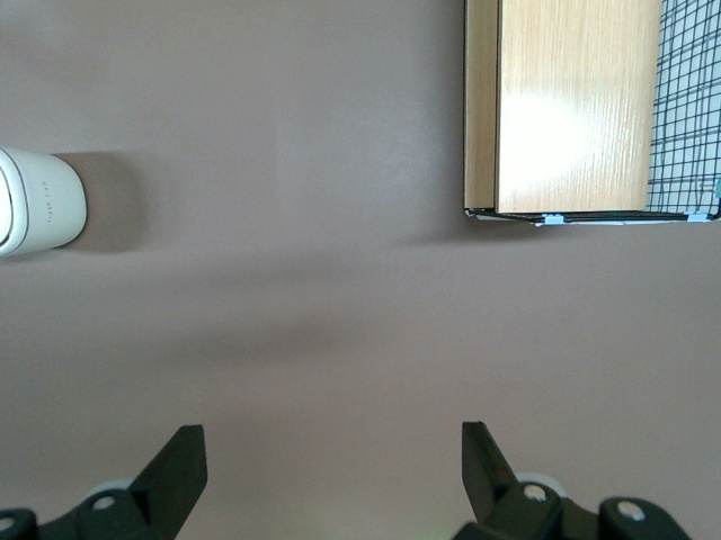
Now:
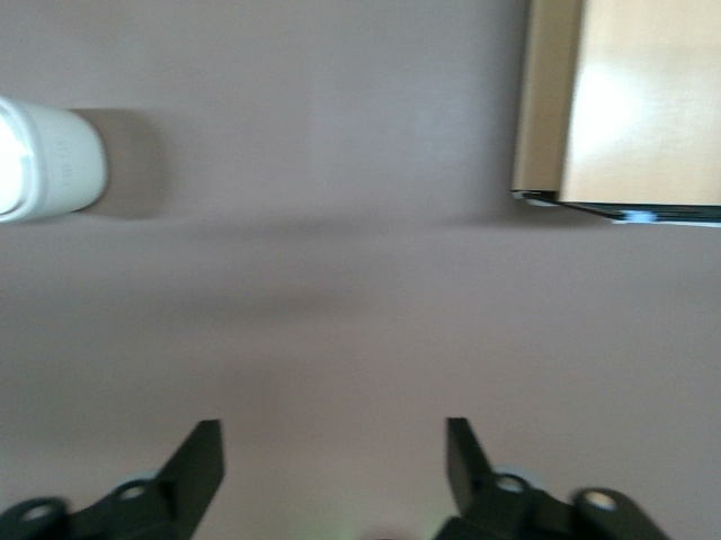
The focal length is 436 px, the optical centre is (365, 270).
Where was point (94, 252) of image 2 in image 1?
[75, 286]
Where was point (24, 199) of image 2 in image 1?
[6, 237]
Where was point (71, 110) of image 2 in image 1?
[53, 154]
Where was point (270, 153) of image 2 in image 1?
[240, 186]
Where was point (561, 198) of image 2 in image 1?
[497, 211]
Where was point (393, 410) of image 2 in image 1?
[368, 423]
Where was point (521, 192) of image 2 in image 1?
[470, 210]
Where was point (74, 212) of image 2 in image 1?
[56, 248]
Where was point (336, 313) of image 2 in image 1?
[308, 332]
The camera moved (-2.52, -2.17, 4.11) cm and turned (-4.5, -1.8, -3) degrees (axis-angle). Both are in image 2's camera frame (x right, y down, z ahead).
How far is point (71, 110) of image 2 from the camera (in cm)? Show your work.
In image 1: (53, 154)
Lens distortion: small
Without the rotation = (53, 154) rotated by (4.5, 1.8, 3) degrees = (73, 103)
Shift in y = 103 - 110 = -7 px, too small to triangulate
Depth by eye ~ 53.6 cm
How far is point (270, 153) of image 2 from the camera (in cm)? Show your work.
In image 1: (240, 186)
Lens distortion: small
Without the rotation = (240, 186) rotated by (4.5, 1.8, 3) degrees = (258, 145)
Shift in x = 258 - 270 = -12 px
Pixels from centre = 258 - 365 = -107 px
Depth = (focal length * move right - pixels from centre * move ahead) / shift = (436 * (-2.52) - (-107) * 4.11) / (-12) = (-1098.72 - (-439.77)) / (-12) = -658.95 / (-12) = 54.9 cm
